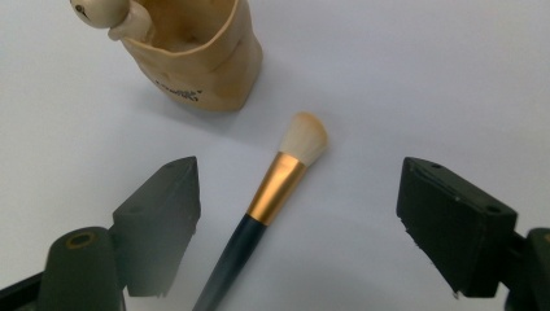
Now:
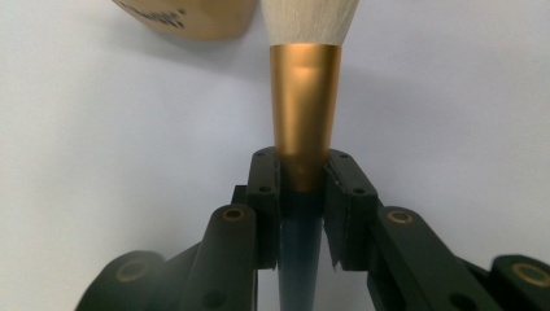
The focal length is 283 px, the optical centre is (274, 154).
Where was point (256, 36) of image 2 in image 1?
[249, 112]
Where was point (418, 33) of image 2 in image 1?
[364, 119]
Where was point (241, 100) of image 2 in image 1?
[234, 156]
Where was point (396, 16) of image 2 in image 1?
[349, 107]
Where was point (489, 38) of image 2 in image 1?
[411, 127]
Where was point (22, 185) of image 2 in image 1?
[37, 213]
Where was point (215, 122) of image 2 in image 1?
[212, 171]
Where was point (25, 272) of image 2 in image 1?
hidden
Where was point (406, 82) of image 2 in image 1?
[356, 152]
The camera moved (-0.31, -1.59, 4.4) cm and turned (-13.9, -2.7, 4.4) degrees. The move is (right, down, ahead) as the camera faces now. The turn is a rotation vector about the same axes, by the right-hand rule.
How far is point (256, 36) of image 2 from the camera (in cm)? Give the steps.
In image 1: (249, 112)
Lens distortion: small
With the camera's turn undone = (249, 112) rotated by (13.9, 2.7, -4.4) degrees = (255, 40)
Disparity in y = 40 - 36 = 4 px, too small to triangulate
Depth ~ 15.6 cm
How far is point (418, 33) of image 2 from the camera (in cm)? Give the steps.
In image 1: (364, 119)
Lens distortion: small
With the camera's turn undone = (364, 119) rotated by (13.9, 2.7, -4.4) degrees = (380, 36)
Disparity in x = 380 - 418 = -38 px
Pixels from centre = 380 - 274 = 106 px
Depth = (focal length * move right - pixels from centre * move ahead) / disparity = (283 * (-0.31) - 106 * 4.4) / (-38) = (-87.73 - 466.4) / (-38) = -554.13 / (-38) = 14.6 cm
